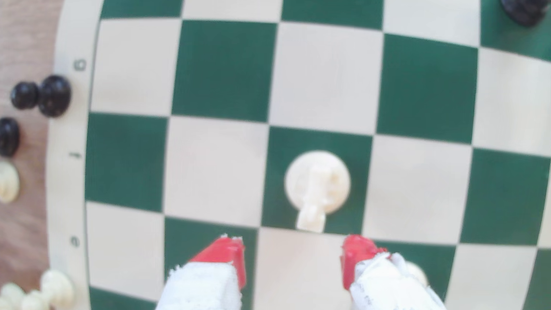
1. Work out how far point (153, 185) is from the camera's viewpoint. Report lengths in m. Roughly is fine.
approximately 0.17 meters
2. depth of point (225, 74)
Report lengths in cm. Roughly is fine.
approximately 16 centimeters
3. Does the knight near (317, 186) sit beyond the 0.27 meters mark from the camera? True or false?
false
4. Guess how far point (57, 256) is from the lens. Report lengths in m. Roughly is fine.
approximately 0.18 meters
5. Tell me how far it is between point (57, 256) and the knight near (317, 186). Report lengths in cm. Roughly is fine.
approximately 12 centimeters
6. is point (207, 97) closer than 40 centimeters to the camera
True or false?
true
